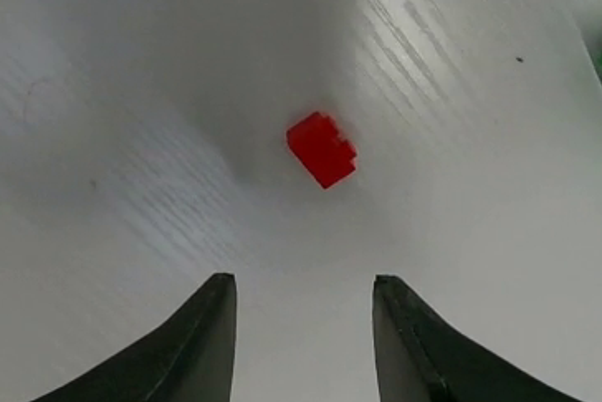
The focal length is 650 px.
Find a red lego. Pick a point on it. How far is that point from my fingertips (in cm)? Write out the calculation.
Where the fingertips would meet: at (302, 291), depth ≈ 14.9 cm
Red lego: at (320, 143), depth ≈ 15.7 cm
Ahead = object depth − fingertip depth = 15.7 − 14.9 = 0.8 cm
Right of the fingertips ≈ 0.4 cm
Down from the fingertips ≈ -3.4 cm
Straight-line distance = √(ahead² + right² + down²) = √(0.8² + 0.4² + (-3.4)²) = 3.5 cm
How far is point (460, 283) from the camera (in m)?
0.19
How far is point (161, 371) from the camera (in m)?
0.09
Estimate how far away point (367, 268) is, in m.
0.18
